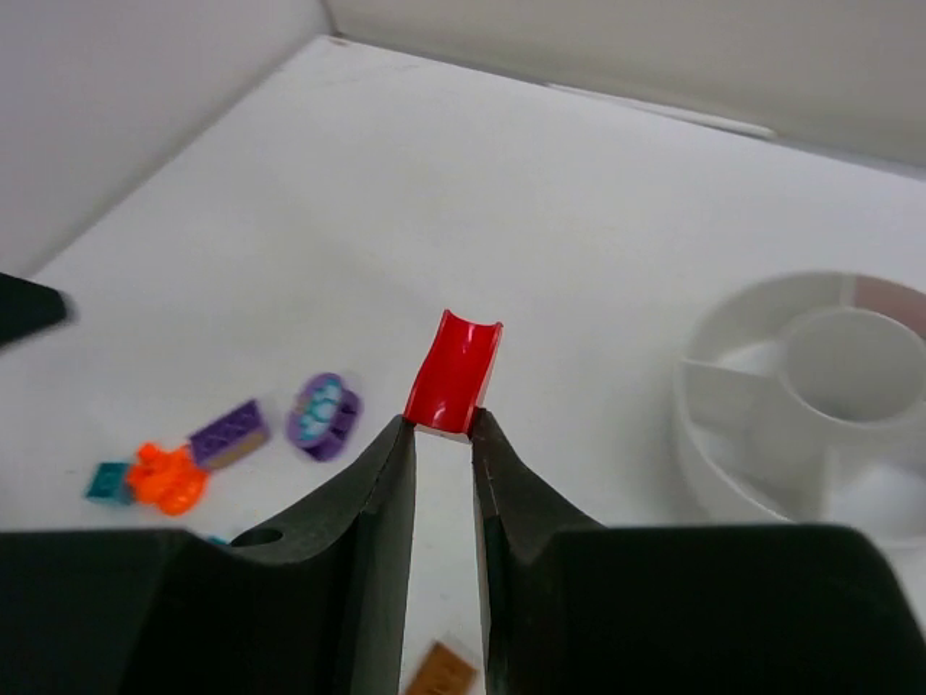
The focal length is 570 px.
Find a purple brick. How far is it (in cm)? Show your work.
Position in the image: (226, 440)
Opposite edges: (194, 459), (263, 418)
Span in pixels = √((263 - 194)² + (459 - 418)²) = 80 px
Real span ≈ 6.4 cm
Distance from the camera = focal length × real span / span in pixels = 570 × 6.4 / 80 = 45.6 cm
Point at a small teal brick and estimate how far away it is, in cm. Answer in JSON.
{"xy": [107, 488], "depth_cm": 45.7}
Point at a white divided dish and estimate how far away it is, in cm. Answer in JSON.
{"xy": [802, 375], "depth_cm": 28.3}
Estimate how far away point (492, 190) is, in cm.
55.3
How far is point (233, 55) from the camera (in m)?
0.764
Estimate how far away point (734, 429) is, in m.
0.341
